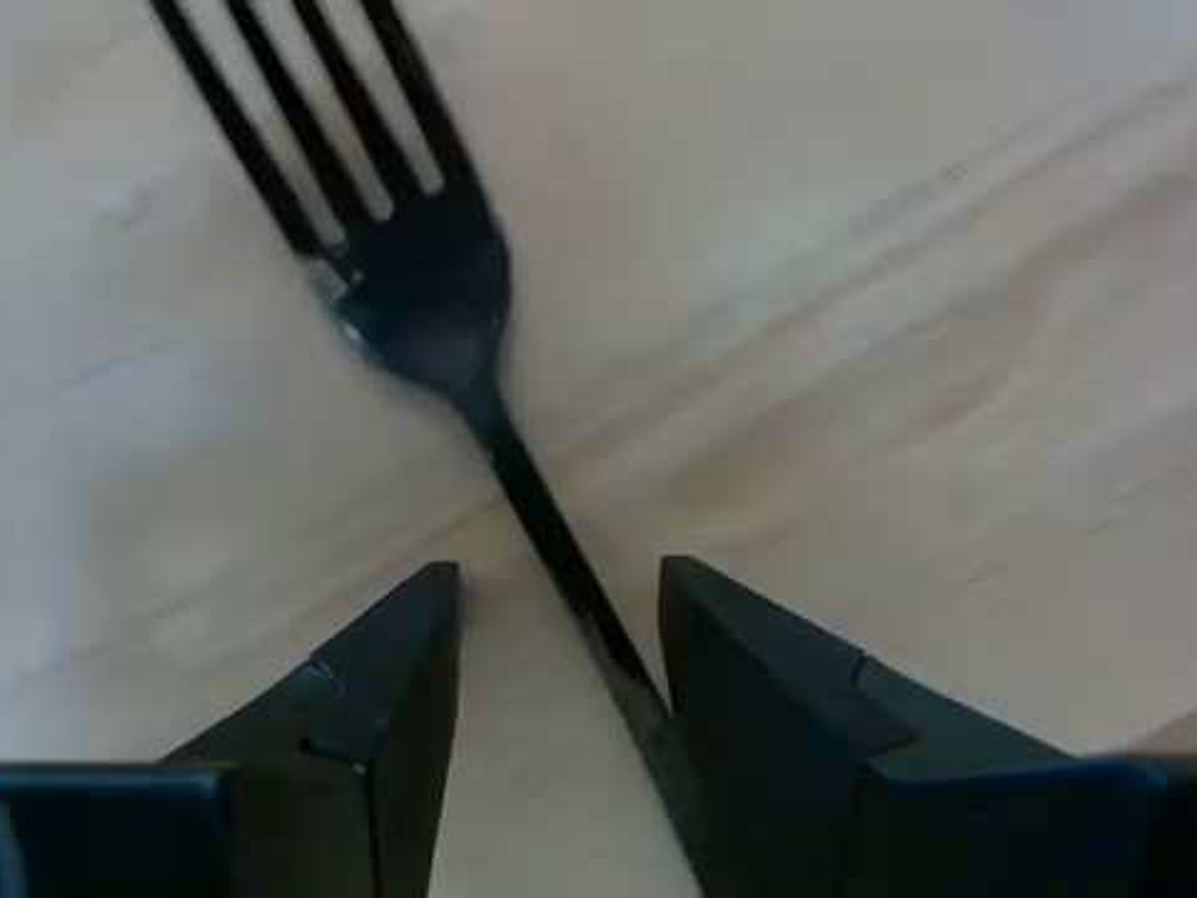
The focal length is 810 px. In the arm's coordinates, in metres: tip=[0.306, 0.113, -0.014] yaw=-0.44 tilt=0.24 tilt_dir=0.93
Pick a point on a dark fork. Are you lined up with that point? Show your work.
Dark fork: pixel (415, 273)
Where the gripper would land: (568, 596)
Gap right in the image ≈ -0.020 m
Gap up in the image ≈ 0.043 m
Image right, in the arm's axes = (cos(yaw), sin(yaw)) = (cos(-0.44), sin(-0.44)) = (0.905, -0.426)
Image up, in the arm's axes = (-sin(yaw), cos(yaw)) = (0.426, 0.905)
Move = gap right * image right + gap up * image up = -0.020 * (0.905, -0.426) + 0.043 * (0.426, 0.905) = (0.000, 0.047) m
Target = tip + move = (0.306, 0.113) + (0.000, 0.047) = (0.306, 0.160) m
Length of the move = sqrt(0.000^2 + 0.047^2) = 0.047 m
Lined up (within 0.02 m)? 0.047 >= 0.02, so no
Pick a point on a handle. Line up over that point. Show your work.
Handle: pixel (634, 697)
Where the gripper would land: (568, 596)
Gap right in the image ≈ 0.009 m
Gap up in the image ≈ -0.015 m
Image right, in the arm's axes = (cos(yaw), sin(yaw)) = (cos(-0.44), sin(-0.44)) = (0.905, -0.426)
Image up, in the arm's axes = (-sin(yaw), cos(yaw)) = (0.426, 0.905)
Move = gap right * image right + gap up * image up = 0.009 * (0.905, -0.426) + (-0.015) * (0.426, 0.905) = (0.002, -0.017) m
Target = tip + move = (0.306, 0.113) + (0.002, -0.017) = (0.308, 0.096) m
Length of the move = sqrt(0.002^2 + (-0.017)^2) = 0.017 m
Lined up before moving (within 0.02 m)? 0.017 < 0.02, so yes
